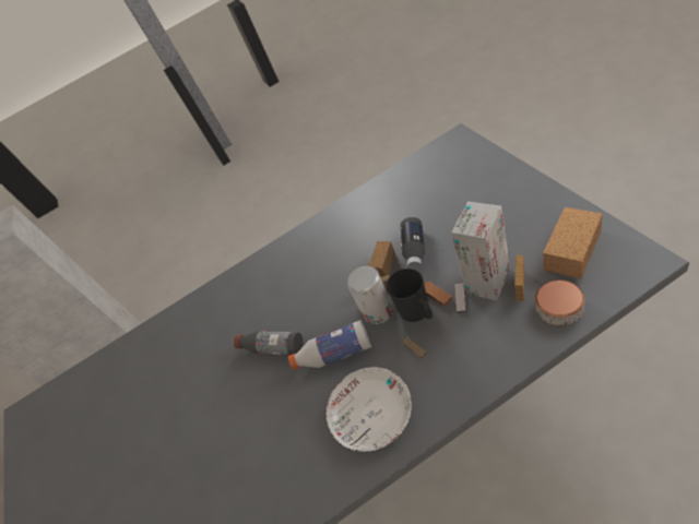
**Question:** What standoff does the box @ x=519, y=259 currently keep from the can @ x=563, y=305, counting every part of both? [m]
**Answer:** 0.023 meters.

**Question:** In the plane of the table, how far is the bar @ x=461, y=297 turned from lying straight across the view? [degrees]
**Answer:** 85 deg.

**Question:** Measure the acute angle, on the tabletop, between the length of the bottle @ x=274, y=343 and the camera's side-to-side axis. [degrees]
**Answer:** 13 deg.

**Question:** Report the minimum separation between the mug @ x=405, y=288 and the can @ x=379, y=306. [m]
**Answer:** 0.007 meters.

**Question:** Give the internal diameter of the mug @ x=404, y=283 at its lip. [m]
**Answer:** 0.073 meters.

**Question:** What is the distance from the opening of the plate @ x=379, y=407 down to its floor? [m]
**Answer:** 0.017 meters.

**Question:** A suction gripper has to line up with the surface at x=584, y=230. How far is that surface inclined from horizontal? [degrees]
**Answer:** 0 deg.

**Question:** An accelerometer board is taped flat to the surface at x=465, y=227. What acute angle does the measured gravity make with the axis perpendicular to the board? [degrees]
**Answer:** 0 deg.

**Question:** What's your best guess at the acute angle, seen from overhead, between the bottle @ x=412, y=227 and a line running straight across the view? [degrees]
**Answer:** 89 deg.

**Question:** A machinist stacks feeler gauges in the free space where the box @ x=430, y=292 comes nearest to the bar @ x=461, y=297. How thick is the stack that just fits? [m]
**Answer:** 0.007 meters.

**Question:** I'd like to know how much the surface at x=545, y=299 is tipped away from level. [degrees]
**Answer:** 0 deg.

